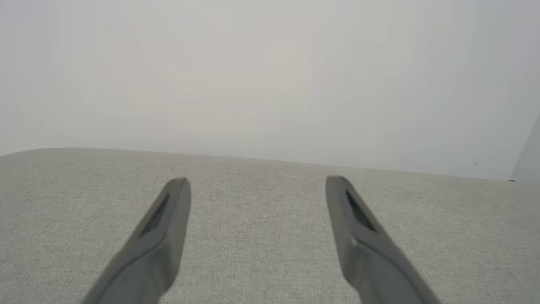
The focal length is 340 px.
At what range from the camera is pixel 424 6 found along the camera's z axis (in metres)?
0.593

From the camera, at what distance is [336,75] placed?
63.8cm

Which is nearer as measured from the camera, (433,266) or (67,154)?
(433,266)

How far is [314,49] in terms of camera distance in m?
0.609

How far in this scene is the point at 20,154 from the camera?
18.57 inches

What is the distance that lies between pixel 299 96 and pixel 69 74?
0.415 metres

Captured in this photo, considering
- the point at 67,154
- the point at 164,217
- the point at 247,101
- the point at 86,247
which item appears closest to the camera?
the point at 164,217

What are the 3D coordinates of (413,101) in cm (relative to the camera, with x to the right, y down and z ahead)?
(29.0, -10.3, 68.5)

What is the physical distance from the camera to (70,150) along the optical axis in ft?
1.613

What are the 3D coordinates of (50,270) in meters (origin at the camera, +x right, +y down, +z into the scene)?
(-0.181, 0.097, 0.280)

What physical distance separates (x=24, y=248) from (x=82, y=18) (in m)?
0.395

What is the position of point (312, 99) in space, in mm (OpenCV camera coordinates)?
(83, -104, 657)

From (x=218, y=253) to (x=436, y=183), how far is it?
0.323 m

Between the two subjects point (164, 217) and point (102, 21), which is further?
point (102, 21)

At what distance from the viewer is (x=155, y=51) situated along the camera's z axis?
0.575 metres

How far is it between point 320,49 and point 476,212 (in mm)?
361

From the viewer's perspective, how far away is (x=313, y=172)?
18.50 inches

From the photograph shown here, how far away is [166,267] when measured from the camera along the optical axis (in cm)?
8.1

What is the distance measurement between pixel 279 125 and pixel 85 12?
1.286 feet

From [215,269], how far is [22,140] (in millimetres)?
545

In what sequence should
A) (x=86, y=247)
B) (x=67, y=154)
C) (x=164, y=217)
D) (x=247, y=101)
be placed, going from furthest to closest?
(x=247, y=101) > (x=67, y=154) > (x=86, y=247) > (x=164, y=217)

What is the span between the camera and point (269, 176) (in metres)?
0.449

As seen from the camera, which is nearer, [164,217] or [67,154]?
[164,217]
